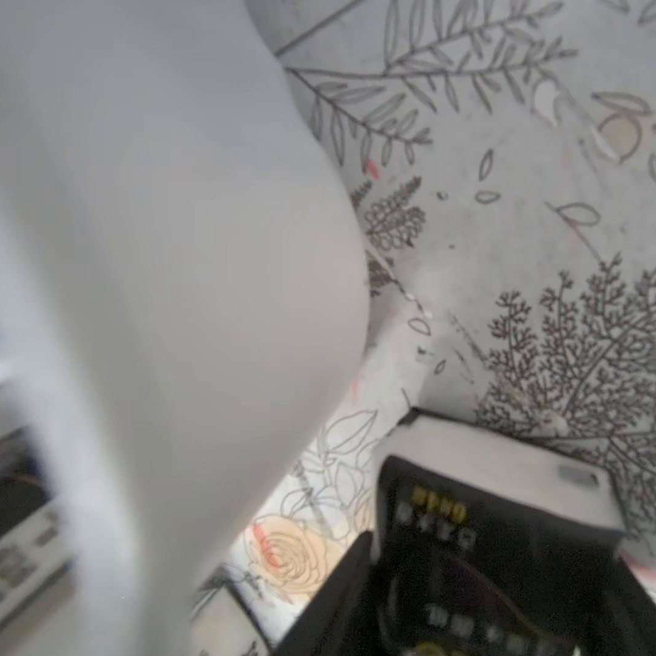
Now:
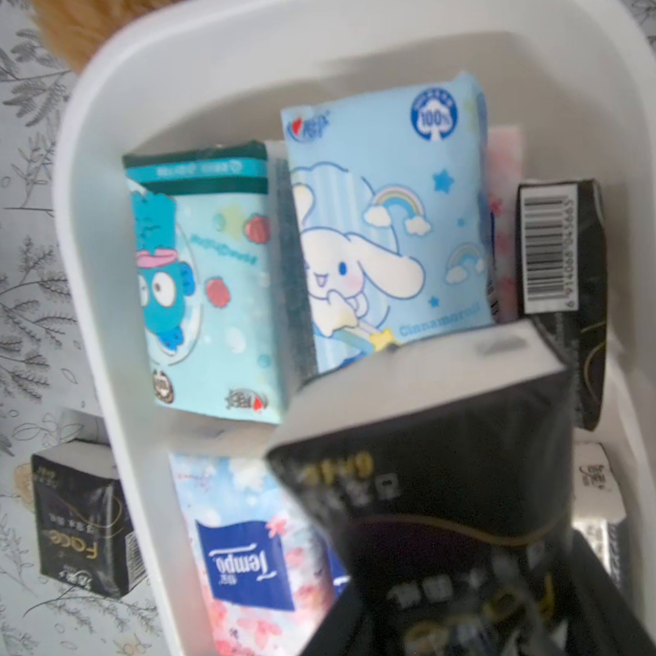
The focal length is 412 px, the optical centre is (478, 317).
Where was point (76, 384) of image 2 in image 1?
out of view
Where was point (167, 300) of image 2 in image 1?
out of view
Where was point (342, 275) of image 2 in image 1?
out of view
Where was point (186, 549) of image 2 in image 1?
out of view
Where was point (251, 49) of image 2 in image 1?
out of view
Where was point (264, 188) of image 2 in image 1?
out of view
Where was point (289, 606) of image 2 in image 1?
out of view
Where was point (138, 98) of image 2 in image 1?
out of view
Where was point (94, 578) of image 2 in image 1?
out of view
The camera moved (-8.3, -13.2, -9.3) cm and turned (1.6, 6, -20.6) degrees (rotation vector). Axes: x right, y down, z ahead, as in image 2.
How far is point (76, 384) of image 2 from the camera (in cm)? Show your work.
In image 1: out of view, so can't triangulate
Depth by eye ~ 20.9 cm
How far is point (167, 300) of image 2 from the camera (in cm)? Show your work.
In image 1: out of view, so can't triangulate
Depth by eye ~ 11.7 cm
